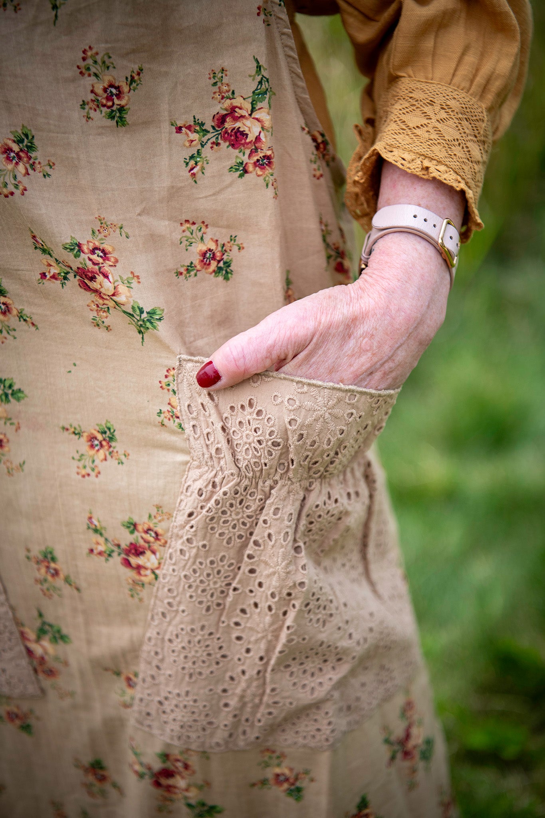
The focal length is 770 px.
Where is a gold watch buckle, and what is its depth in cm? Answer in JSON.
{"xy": [444, 246], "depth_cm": 47.8}
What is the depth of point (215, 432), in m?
0.482
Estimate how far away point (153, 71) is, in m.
0.459
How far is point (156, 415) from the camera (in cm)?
50.0
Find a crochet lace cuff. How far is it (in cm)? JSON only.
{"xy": [423, 145], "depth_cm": 47.3}
